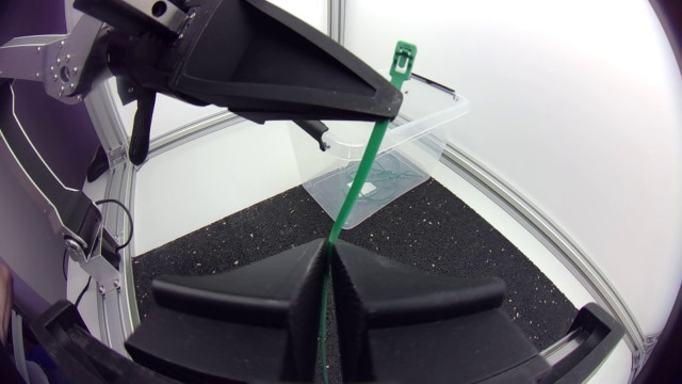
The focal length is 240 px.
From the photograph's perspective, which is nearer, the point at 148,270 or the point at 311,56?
the point at 311,56

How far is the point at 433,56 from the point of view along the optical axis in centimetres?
47.9

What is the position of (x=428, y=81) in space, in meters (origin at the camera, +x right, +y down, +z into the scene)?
(0.185, -0.186, 0.405)

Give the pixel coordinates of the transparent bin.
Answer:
[410, 139]

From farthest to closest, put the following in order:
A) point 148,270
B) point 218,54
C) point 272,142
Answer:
1. point 272,142
2. point 148,270
3. point 218,54

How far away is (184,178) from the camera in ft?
1.577

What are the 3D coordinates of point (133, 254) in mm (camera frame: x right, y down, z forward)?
(-359, 135, 317)

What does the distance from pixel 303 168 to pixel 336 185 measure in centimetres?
10.2

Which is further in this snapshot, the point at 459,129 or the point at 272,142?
the point at 272,142

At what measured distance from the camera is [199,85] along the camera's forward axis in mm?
73

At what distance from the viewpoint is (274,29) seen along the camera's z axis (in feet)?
0.265

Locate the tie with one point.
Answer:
(367, 170)

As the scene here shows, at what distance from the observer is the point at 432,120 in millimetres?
294

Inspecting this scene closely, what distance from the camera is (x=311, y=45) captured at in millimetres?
78

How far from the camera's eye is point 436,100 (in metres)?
0.409

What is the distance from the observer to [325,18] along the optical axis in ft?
2.146

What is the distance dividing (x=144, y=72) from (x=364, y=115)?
0.311ft

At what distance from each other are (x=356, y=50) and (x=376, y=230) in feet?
1.894

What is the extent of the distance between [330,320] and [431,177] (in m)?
0.342
